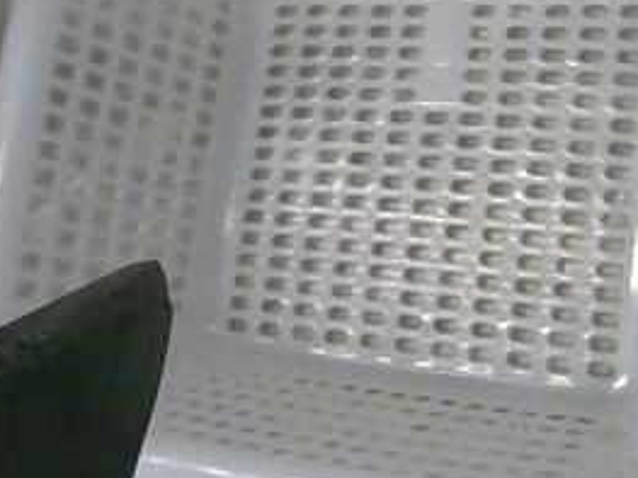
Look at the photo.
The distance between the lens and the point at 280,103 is 43.5cm.
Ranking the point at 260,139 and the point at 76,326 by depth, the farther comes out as the point at 260,139.
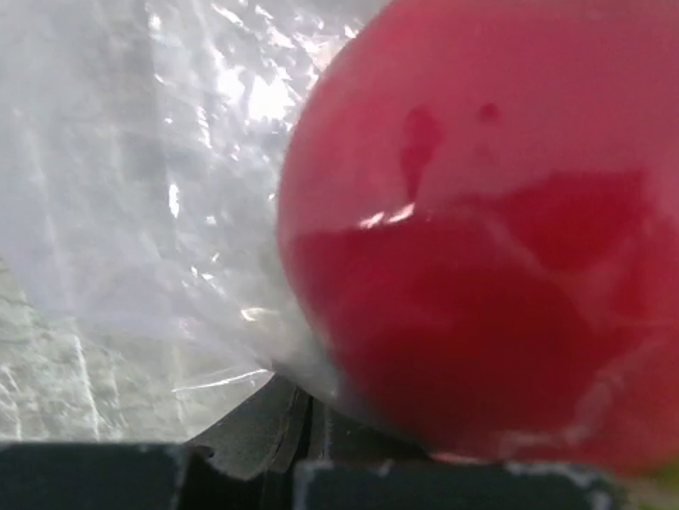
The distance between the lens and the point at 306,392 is 10.4cm.
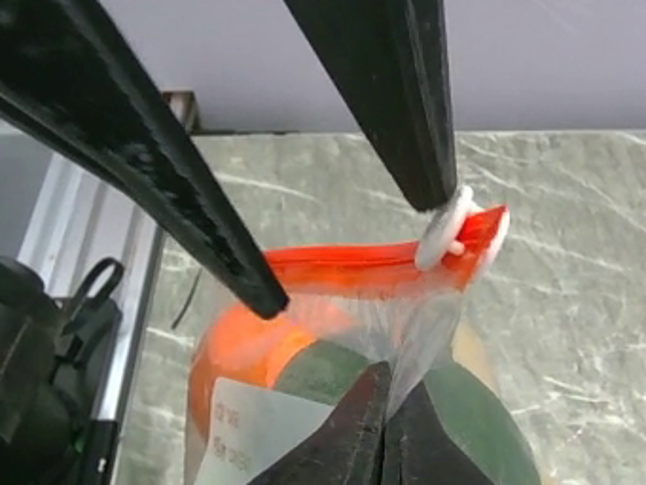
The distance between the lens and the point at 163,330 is 48.8cm.
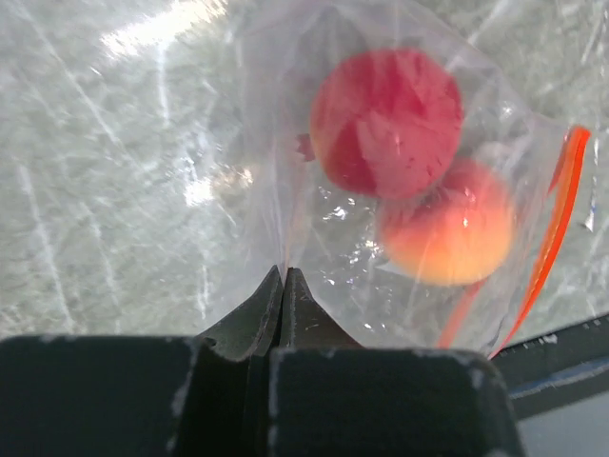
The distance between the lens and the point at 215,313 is 30.3cm.
